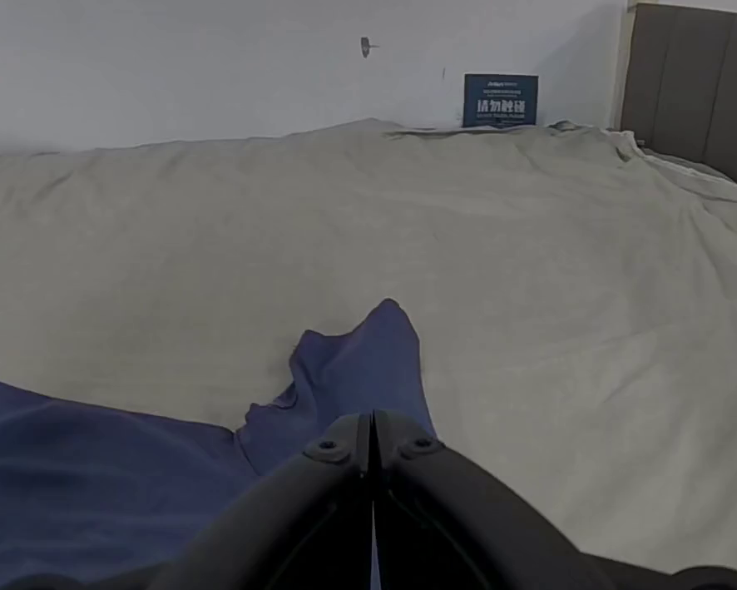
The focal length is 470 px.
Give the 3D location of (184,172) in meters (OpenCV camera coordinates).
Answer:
(-0.318, -0.201, 0.753)

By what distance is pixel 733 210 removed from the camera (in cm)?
51.5

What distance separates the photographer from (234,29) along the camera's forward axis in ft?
2.873

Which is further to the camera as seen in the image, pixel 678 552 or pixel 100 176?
pixel 100 176

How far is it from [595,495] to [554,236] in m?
0.331

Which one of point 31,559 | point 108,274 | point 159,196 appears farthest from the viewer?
point 159,196

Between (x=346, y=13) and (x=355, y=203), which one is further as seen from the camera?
(x=346, y=13)

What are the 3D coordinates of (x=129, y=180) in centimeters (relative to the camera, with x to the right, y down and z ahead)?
(-41.1, -18.3, 72.6)

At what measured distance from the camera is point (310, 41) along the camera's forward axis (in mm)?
901

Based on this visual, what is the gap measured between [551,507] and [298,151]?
0.717m

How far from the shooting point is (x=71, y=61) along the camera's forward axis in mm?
879

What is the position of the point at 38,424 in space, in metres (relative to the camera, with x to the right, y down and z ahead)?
(-0.251, 0.110, 0.304)

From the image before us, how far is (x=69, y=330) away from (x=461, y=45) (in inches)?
36.22

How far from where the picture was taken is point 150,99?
0.948m

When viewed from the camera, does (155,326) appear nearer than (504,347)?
No

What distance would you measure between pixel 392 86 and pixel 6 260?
2.693ft

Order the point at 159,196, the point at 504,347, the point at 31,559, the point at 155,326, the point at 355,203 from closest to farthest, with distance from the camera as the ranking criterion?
1. the point at 31,559
2. the point at 504,347
3. the point at 155,326
4. the point at 355,203
5. the point at 159,196

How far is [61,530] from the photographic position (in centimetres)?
24.6

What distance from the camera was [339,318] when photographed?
42.8cm

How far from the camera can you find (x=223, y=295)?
1.502 feet

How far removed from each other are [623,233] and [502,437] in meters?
0.338

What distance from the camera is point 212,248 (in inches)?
20.94

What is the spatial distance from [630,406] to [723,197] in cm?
43.3
